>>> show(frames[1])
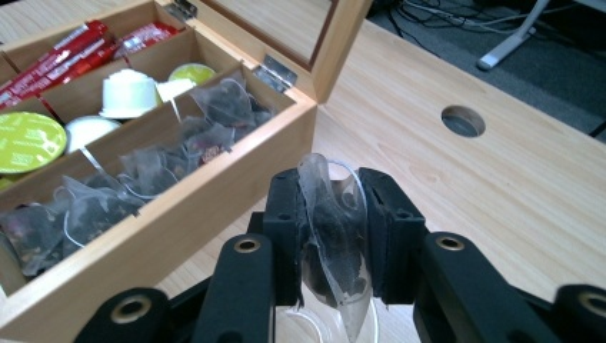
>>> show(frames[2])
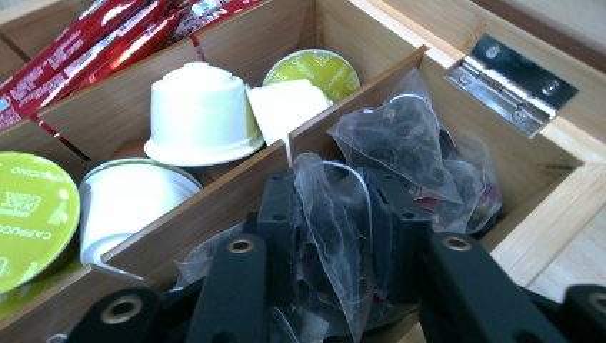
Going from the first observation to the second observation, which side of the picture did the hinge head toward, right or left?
Right.
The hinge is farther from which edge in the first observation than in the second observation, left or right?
Right.
